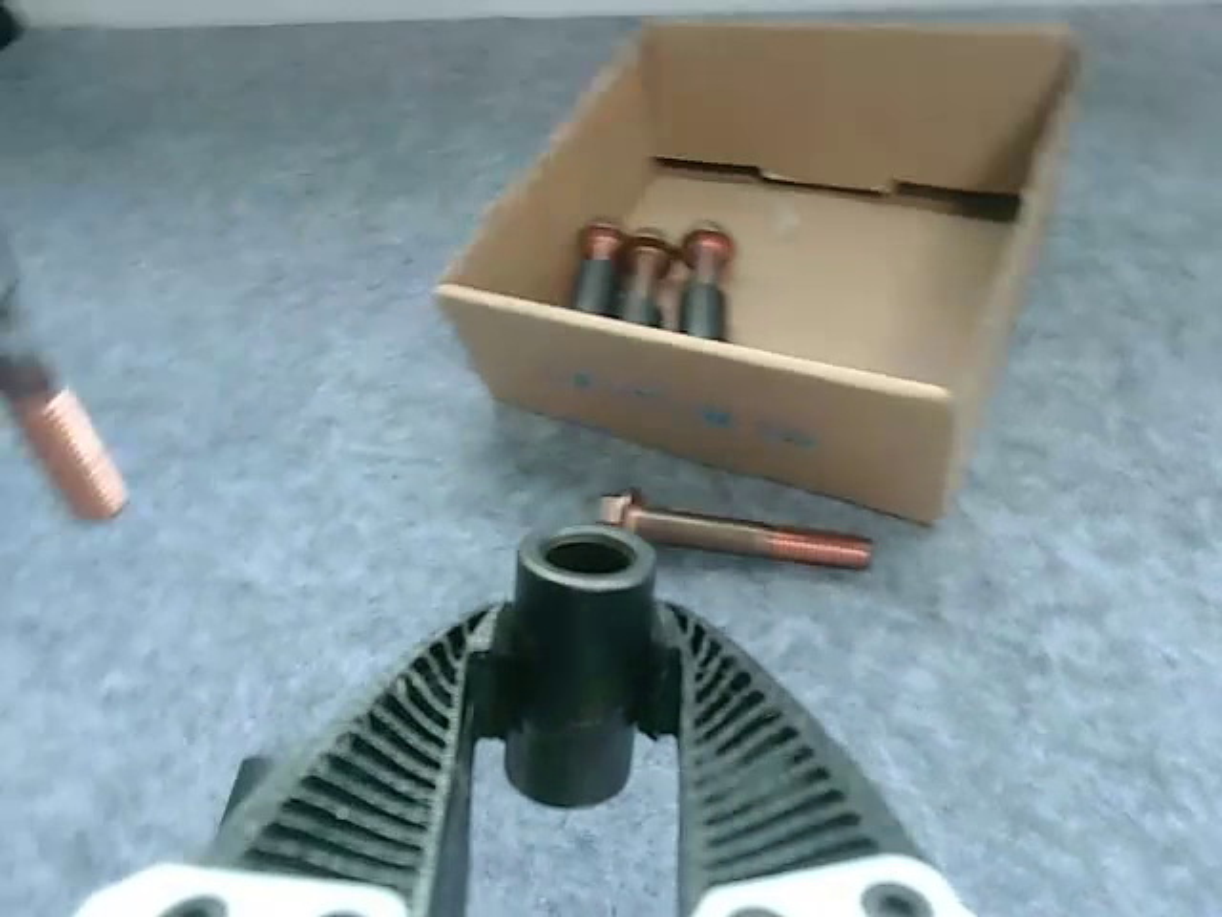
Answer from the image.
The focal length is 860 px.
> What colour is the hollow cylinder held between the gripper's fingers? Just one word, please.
Black
> Could you tell me whether the sleeve at [577, 717] would fit into a gap 1 centimeter wide? Return a boolean.
False
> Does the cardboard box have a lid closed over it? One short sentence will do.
No, the box is open at the top.
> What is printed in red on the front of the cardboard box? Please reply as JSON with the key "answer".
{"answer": "The faint printing on the front of the box is blue, not red, and it is too blurry to read."}
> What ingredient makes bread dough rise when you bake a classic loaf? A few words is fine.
Yeast, usually
